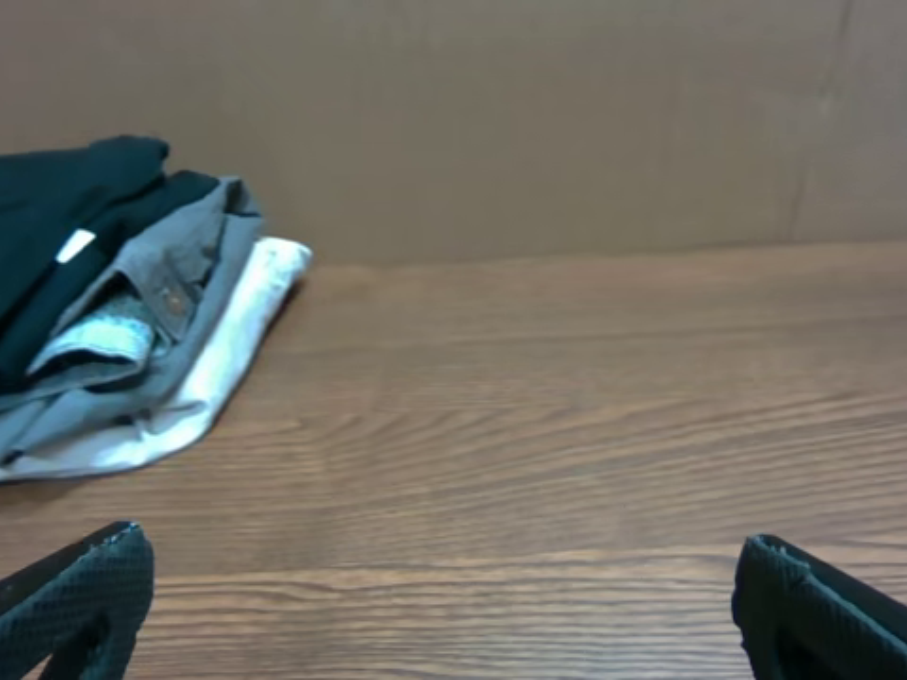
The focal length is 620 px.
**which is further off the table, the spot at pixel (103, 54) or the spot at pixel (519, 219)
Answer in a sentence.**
The spot at pixel (103, 54) is higher.

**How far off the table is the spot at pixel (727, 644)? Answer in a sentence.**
It's 0.0 in up.

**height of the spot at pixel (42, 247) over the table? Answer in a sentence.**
Its height is 4.8 in.

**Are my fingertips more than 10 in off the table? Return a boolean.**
false

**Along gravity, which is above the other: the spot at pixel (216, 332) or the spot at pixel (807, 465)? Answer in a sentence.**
It's the spot at pixel (216, 332).

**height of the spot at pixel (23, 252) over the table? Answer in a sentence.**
Its height is 4.8 in.

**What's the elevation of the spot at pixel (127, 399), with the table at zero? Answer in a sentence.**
It's 1.8 in up.

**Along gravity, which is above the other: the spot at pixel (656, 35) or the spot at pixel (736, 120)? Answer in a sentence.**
It's the spot at pixel (656, 35).

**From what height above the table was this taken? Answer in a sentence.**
It's 9.7 in up.

